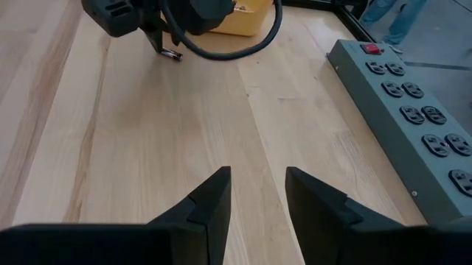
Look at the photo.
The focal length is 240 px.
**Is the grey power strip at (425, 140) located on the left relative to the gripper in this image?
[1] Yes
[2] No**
2

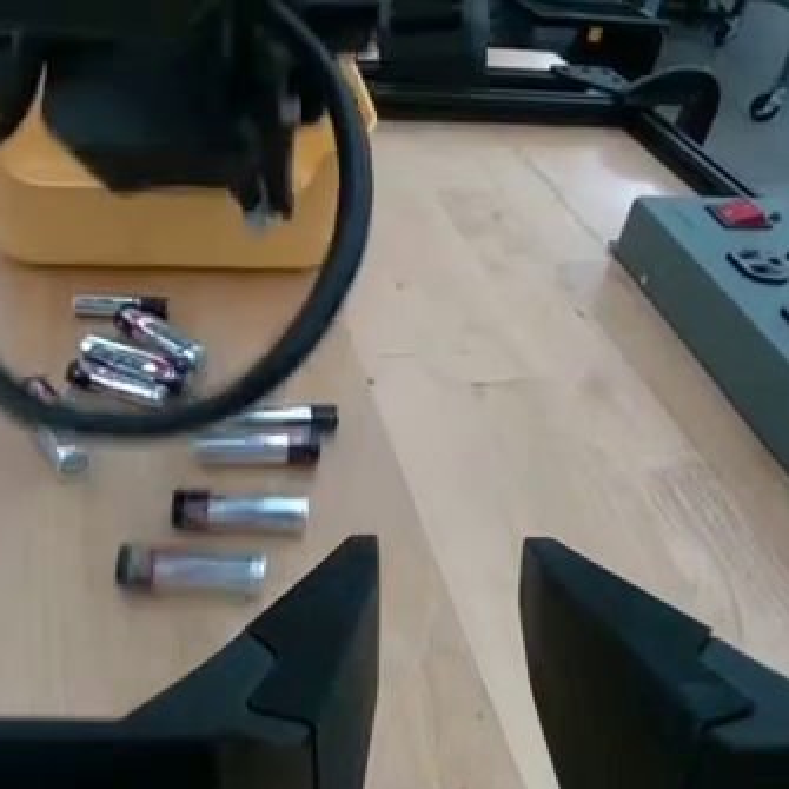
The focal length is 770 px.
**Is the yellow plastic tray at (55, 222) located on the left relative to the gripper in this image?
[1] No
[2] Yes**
2

